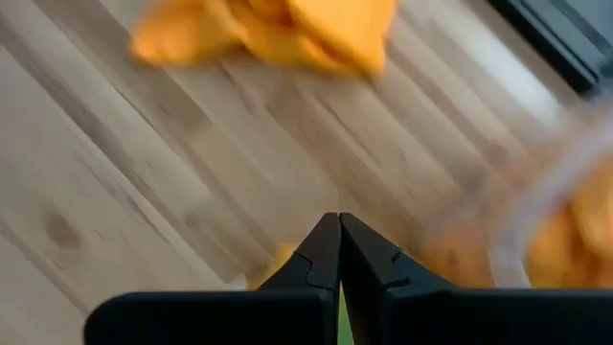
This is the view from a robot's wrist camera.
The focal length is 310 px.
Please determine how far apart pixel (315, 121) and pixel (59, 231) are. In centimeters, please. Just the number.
23.9
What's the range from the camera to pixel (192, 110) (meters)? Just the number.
0.287
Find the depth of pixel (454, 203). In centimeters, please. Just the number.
30.9
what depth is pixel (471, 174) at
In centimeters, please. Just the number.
31.6
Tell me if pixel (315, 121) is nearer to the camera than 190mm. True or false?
False.
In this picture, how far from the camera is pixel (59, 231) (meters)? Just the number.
0.255
